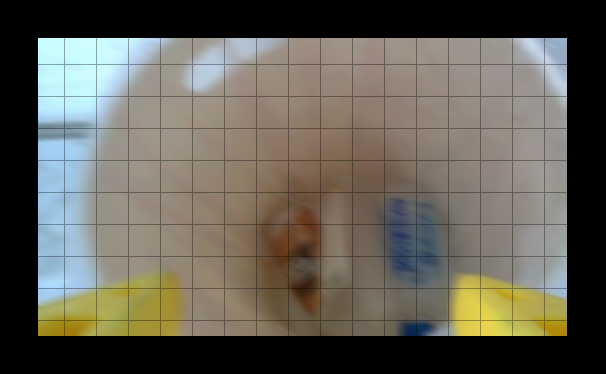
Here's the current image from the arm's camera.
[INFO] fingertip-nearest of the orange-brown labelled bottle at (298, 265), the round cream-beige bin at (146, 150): the round cream-beige bin
